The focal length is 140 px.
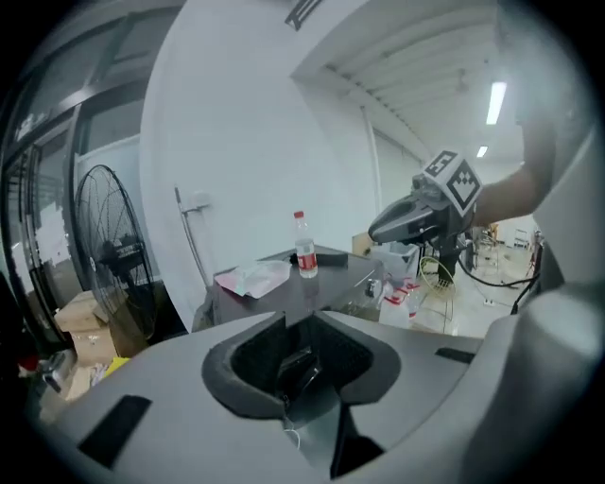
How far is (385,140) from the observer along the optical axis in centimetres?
206.0

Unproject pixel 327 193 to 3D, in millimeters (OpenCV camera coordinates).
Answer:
(258, -465, 1287)

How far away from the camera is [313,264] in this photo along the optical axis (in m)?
0.479

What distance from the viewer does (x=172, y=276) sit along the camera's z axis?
700 mm

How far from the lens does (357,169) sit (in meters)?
1.484

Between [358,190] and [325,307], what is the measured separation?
61.29 inches

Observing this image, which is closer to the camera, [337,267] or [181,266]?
[337,267]

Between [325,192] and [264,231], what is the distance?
2.223 feet

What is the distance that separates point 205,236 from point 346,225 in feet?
4.262

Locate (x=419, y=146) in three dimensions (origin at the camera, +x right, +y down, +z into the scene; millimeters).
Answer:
(3163, -2547, 2700)

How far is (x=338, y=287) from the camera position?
0.403m

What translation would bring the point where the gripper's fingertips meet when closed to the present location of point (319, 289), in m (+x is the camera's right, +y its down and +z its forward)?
(0.052, 0.088, 0.303)

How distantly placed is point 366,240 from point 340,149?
1.084m

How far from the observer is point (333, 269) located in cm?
51.9

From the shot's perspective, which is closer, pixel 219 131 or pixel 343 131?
pixel 219 131

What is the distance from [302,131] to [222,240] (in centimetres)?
109.6

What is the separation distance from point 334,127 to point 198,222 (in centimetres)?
151.4

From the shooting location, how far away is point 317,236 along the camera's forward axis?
4.241ft

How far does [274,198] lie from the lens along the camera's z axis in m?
1.021

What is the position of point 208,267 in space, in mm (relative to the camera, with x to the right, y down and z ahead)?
(-599, 166, 834)

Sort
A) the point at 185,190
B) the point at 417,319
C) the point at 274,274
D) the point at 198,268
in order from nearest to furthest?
the point at 274,274, the point at 185,190, the point at 198,268, the point at 417,319

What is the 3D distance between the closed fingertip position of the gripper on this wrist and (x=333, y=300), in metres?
0.274

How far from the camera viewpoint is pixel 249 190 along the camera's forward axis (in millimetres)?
914

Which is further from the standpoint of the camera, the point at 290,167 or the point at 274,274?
the point at 290,167

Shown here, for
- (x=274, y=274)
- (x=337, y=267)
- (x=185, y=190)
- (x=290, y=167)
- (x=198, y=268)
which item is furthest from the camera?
(x=290, y=167)

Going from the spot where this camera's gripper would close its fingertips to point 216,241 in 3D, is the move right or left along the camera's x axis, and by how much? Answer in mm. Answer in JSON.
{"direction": "left", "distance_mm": 546}

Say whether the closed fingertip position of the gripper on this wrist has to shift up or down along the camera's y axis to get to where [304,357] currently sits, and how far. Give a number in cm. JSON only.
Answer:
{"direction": "down", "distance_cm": 24.8}
